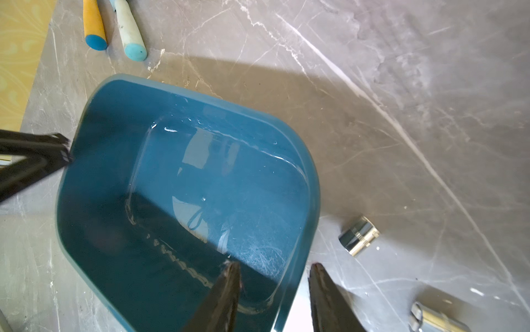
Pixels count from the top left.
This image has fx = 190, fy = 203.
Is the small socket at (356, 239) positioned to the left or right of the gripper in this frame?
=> Right.
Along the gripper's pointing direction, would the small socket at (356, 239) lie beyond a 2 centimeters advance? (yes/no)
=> Yes.
